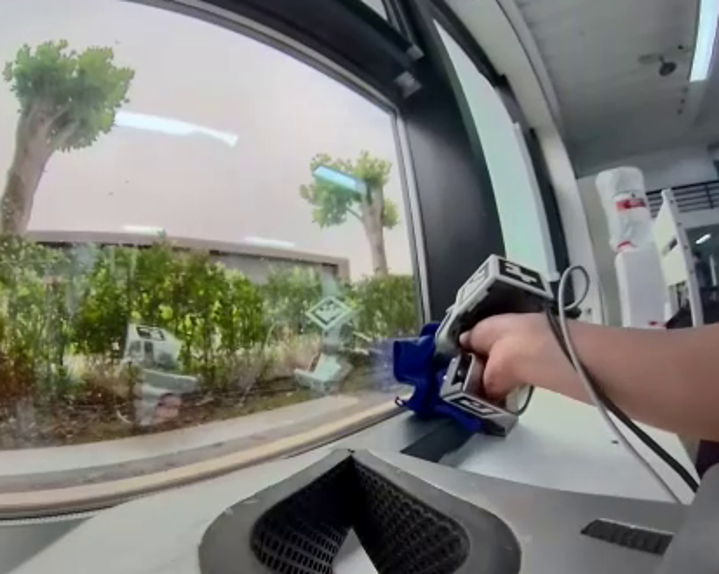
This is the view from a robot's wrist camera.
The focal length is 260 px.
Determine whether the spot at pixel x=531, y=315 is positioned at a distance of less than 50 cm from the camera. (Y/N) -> Y
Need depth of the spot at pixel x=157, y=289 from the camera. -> The depth is 21.4 cm.
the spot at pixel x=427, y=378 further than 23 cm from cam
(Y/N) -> Y
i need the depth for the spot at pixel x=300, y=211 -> Its depth is about 33.6 cm.
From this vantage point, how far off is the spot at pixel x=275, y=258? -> Around 30.5 cm.
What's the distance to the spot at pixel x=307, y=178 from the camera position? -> About 35.0 cm.
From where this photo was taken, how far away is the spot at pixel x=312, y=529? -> Roughly 6.6 cm.
